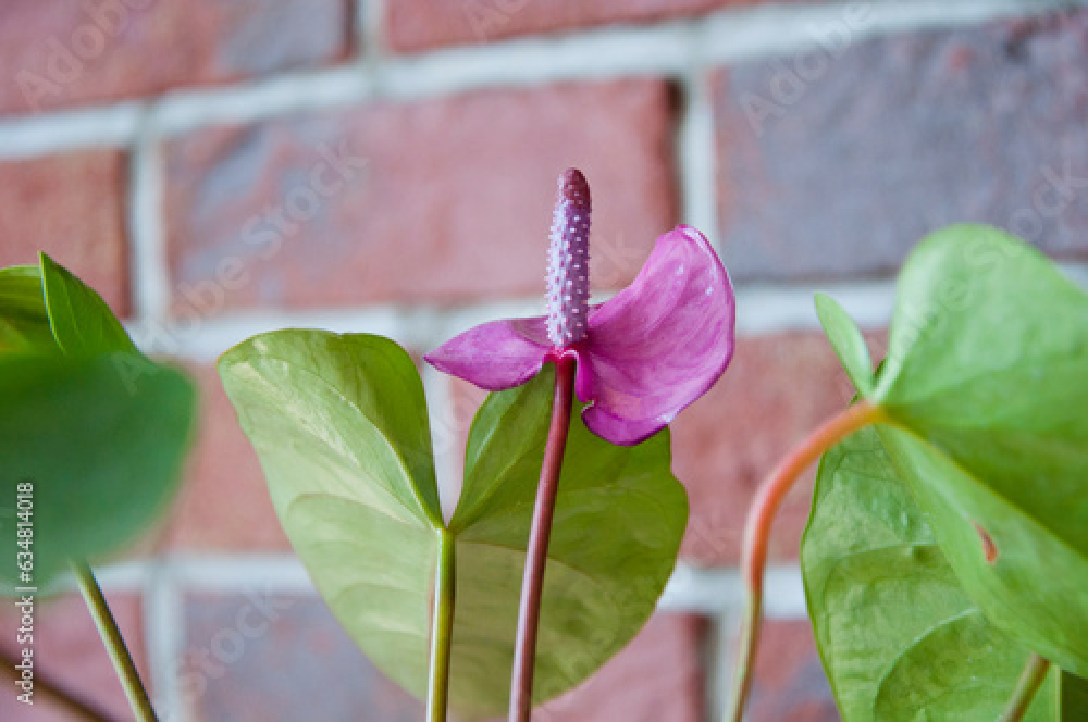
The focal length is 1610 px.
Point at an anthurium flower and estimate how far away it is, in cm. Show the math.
Location: (612, 333)
Opposite edges: (425, 357), (734, 314)
Apparent size = sqrt((734 - 425)^2 + (357 - 314)^2) = 312 px
Real size ≈ 6.4 cm
Distance from the camera = focal length * real size / apparent size = 1610 * 6.4 / 312 = 33.0 cm
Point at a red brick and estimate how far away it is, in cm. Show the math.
Location: (414, 196)
Opposite edges: (170, 235), (671, 162)
Apparent size = sqrt((671 - 170)^2 + (235 - 162)^2) = 506 px
Real size ≈ 20.0 cm
Distance from the camera = focal length * real size / apparent size = 1610 * 20.0 / 506 = 63.6 cm
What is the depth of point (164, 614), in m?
0.713
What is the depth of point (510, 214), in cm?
62.2
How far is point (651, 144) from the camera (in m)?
0.593
